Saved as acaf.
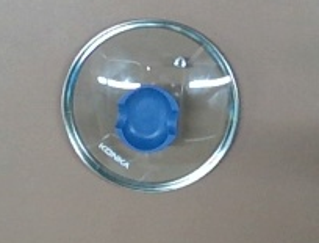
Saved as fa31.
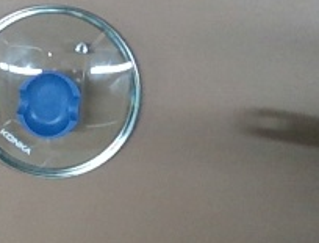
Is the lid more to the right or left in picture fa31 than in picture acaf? Left
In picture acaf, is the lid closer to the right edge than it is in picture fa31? Yes
